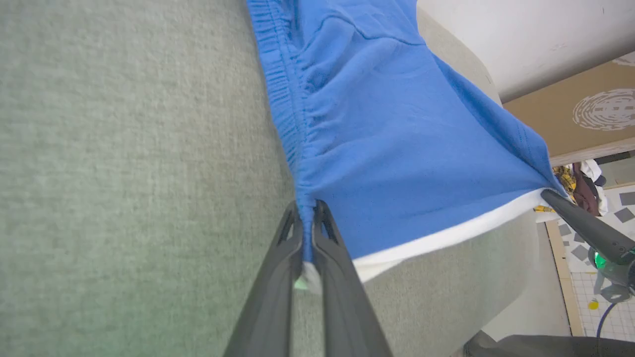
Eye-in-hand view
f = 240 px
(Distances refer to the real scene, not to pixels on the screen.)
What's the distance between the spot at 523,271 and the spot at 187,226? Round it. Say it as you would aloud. forty-three centimetres
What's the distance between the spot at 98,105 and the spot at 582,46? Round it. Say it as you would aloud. one hundred twelve centimetres
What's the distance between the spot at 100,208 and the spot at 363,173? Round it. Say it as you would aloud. twelve centimetres
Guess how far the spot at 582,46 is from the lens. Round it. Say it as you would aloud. sixty-eight centimetres
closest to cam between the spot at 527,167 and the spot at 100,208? the spot at 100,208
